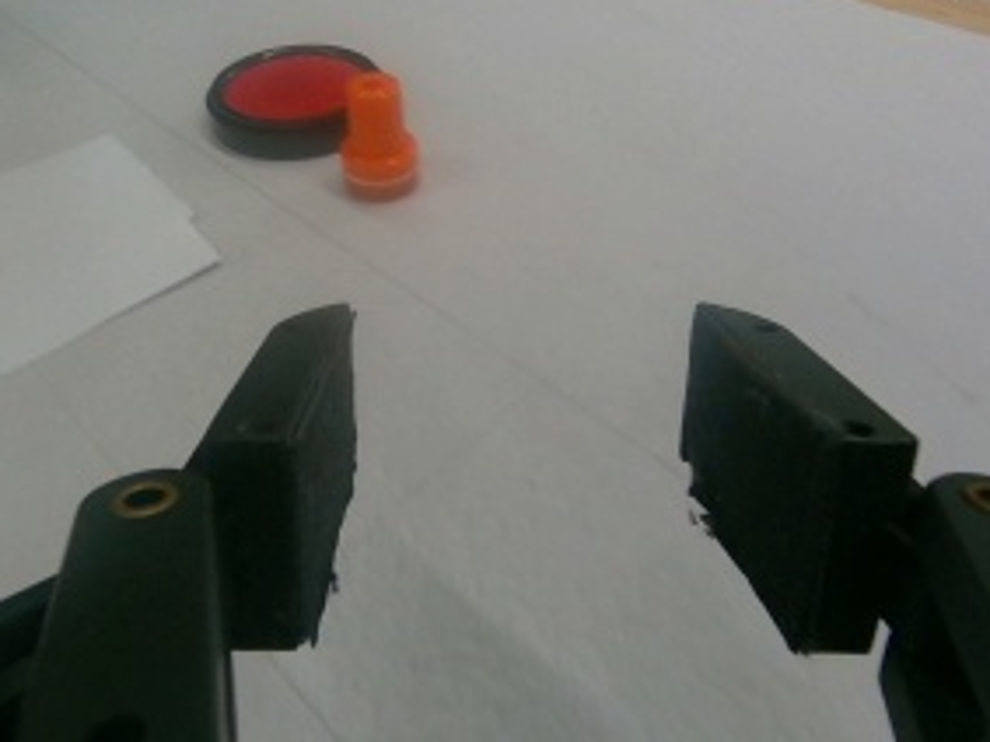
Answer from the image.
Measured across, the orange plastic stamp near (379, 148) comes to 2 centimetres.
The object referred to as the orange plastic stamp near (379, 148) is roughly 4 centimetres long.
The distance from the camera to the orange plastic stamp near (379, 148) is 25 centimetres.
